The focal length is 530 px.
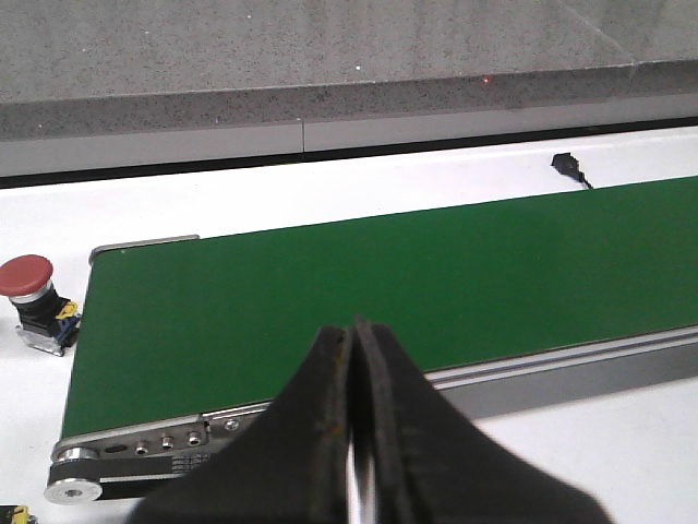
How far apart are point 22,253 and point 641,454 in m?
0.53

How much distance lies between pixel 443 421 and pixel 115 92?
529 mm

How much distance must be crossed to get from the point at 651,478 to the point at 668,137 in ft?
1.51

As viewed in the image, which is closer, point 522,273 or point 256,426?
point 256,426

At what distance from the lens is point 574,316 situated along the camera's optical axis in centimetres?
36.6

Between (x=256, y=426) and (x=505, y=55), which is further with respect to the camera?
(x=505, y=55)

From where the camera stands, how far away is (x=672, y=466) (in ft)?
1.18

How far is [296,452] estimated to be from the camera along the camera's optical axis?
0.222 feet

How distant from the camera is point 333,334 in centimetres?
11.2

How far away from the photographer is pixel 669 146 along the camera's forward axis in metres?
0.65

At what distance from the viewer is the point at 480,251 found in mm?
410

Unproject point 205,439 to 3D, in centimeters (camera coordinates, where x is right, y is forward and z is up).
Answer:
(-8.3, 31.0, -11.6)

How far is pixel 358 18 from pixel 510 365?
49.3 centimetres

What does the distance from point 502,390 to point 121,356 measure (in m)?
0.25

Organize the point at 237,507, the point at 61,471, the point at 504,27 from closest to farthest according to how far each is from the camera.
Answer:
the point at 237,507 → the point at 61,471 → the point at 504,27

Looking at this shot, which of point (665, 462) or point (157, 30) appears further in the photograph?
point (157, 30)

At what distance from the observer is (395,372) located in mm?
95

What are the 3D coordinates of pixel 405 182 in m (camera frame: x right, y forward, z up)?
(0.060, 0.584, 0.060)

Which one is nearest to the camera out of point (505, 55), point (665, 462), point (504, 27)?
point (665, 462)

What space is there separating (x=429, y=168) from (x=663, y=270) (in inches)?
10.63

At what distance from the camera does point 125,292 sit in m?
0.38

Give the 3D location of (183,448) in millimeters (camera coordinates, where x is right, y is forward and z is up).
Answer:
(-95, 309, -120)

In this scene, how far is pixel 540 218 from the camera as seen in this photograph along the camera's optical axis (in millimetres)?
439
